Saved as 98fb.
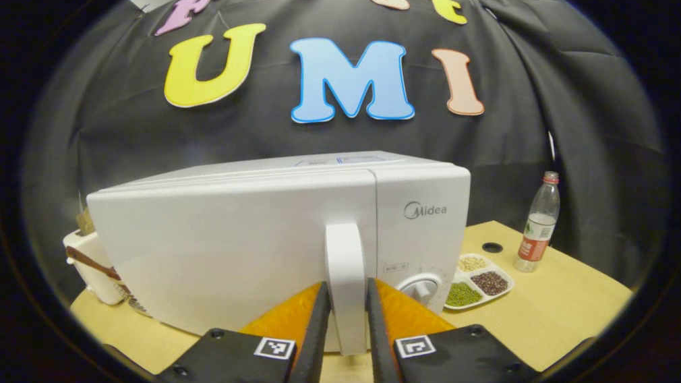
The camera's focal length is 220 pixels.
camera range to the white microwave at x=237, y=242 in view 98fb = 13.7 centimeters
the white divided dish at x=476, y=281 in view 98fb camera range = 31.9 centimeters
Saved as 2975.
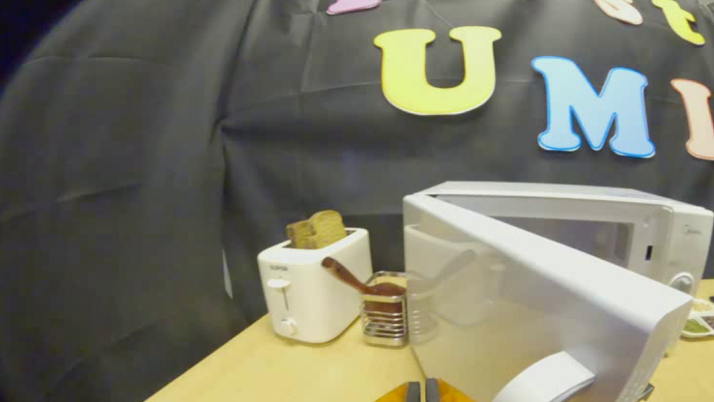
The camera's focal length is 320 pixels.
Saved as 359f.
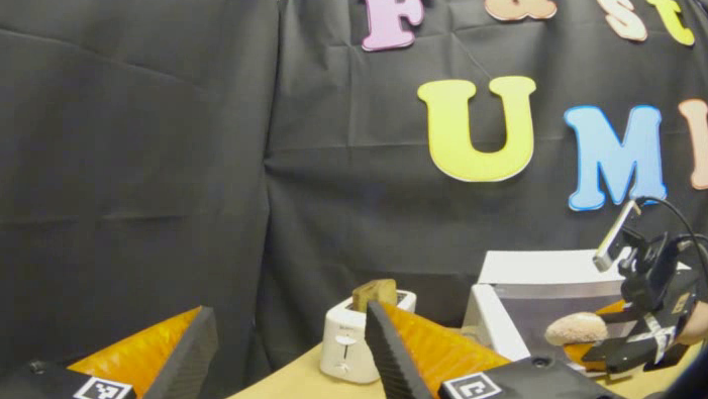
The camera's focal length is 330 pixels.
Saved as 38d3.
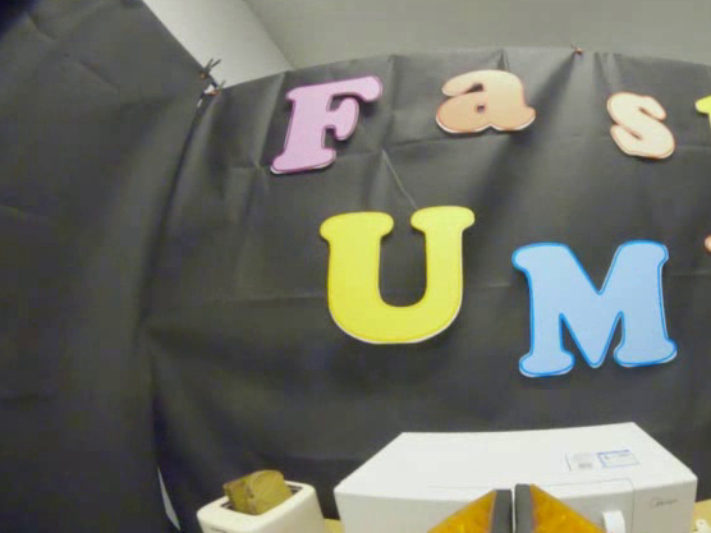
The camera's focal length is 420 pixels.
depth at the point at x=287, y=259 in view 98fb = 14.3 centimeters
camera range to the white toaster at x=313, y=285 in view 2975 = 45.9 centimeters
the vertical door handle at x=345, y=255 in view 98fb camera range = 11.8 centimeters
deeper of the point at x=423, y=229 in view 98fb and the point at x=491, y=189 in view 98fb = the point at x=491, y=189 in view 98fb
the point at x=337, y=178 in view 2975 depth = 83.5 centimeters
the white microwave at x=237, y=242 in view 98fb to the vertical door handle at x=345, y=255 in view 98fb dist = 7.8 centimeters
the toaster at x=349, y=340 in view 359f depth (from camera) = 53.7 centimeters
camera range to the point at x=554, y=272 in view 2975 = 11.4 centimeters
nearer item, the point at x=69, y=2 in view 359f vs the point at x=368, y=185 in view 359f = the point at x=69, y=2 in view 359f
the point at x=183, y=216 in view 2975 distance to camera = 74.9 centimeters
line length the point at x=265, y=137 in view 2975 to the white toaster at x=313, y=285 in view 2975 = 59.5 centimeters
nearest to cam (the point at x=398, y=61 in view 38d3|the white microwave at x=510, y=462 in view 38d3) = the white microwave at x=510, y=462 in view 38d3
